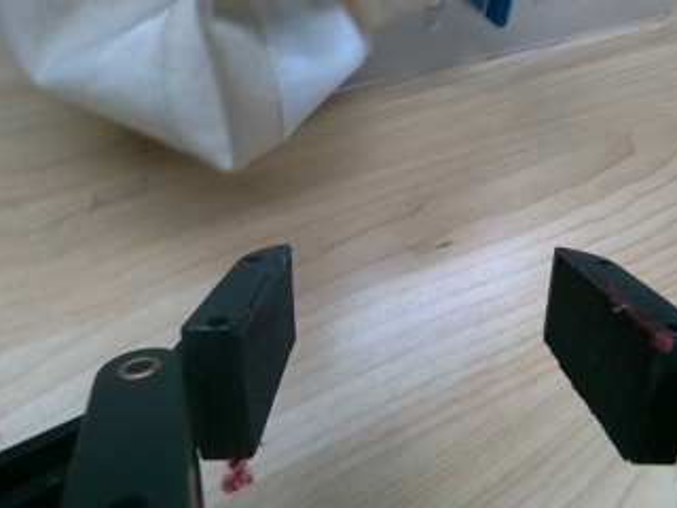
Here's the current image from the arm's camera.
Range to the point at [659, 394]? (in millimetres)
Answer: about 69 mm
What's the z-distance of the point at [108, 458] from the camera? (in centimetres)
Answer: about 5.5 cm
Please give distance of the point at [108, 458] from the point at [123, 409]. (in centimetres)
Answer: about 0.8 cm
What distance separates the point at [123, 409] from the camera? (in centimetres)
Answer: about 6.3 cm
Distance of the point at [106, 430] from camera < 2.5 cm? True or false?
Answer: false
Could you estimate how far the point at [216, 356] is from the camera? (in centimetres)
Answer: about 7.5 cm
